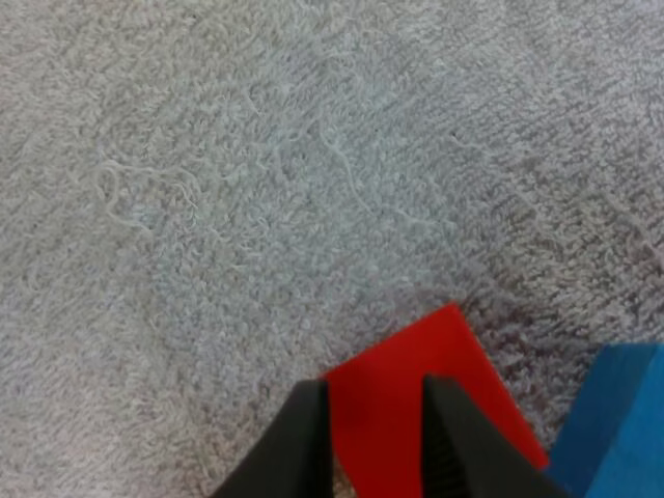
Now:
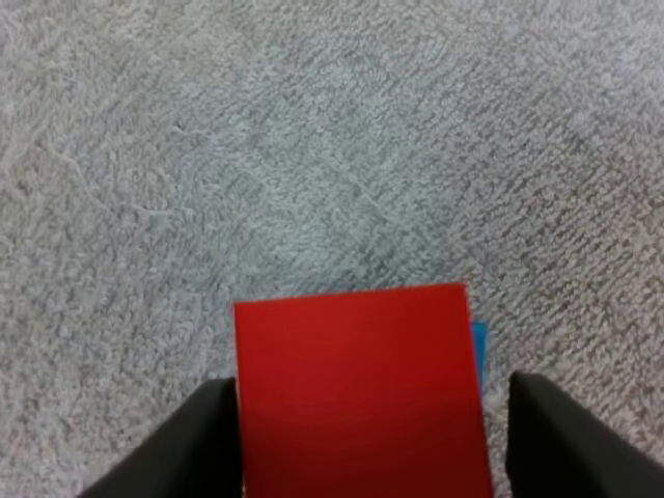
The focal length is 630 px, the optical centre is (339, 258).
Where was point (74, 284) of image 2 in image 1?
[323, 279]
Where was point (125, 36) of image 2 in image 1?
[411, 36]
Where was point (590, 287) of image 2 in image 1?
out of view
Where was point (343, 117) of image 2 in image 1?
[631, 155]
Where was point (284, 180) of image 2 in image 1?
[557, 209]
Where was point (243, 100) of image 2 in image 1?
[525, 119]
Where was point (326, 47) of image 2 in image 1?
[622, 79]
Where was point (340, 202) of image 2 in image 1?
[615, 244]
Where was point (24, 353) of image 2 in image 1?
[264, 337]
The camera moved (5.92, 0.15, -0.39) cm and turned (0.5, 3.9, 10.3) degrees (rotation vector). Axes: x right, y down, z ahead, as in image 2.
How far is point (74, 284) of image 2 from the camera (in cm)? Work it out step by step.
In image 1: (323, 279)
Lens distortion: small
Corrected for the turn = (323, 279) rotated by (-0.5, -3.9, -10.3) degrees = (285, 291)
Shift in x = 285 − 74 = 211 px
Pixels from centre = 285 − 339 = -54 px
Depth = (focal length × move right − pixels from centre × move ahead) ÷ shift = (630 × 5.92 − (-54) × (-0.39)) ÷ 211 = (3729.6 − 21.06) ÷ 211 = 3708.54 ÷ 211 = 17.6 cm
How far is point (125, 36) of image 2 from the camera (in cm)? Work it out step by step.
In image 1: (411, 36)
Lens distortion: small
Corrected for the turn = (411, 36) rotated by (-0.5, -3.9, -10.3) degrees = (328, 37)
Shift in x = 328 − 125 = 203 px
Pixels from centre = 328 − 339 = -11 px
Depth = (focal length × move right − pixels from centre × move ahead) ÷ shift = (630 × 5.92 − (-11) × (-0.39)) ÷ 203 = (3729.6 − 4.29) ÷ 203 = 3725.31 ÷ 203 = 18.4 cm
